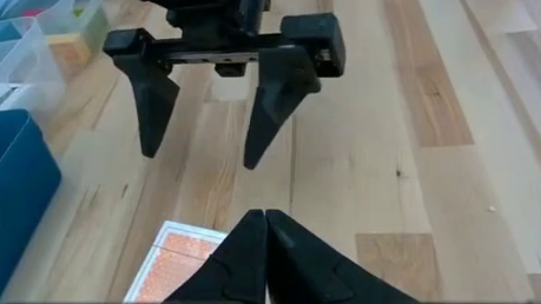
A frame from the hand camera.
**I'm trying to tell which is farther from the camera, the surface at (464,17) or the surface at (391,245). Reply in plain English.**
the surface at (464,17)

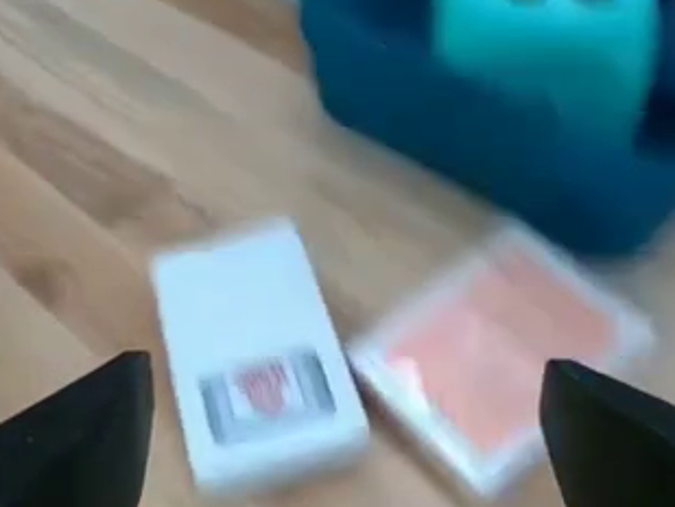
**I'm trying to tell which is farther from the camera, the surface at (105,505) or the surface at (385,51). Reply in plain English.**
the surface at (385,51)

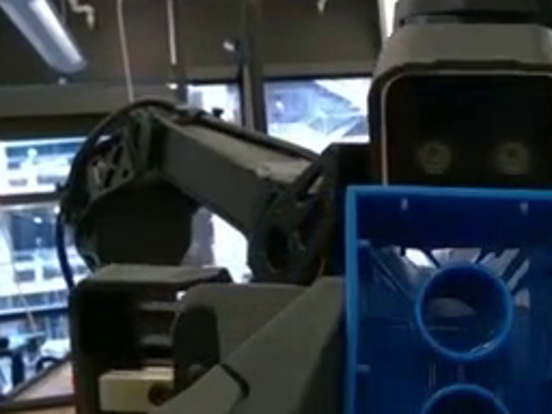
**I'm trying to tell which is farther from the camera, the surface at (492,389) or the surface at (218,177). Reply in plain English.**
the surface at (218,177)

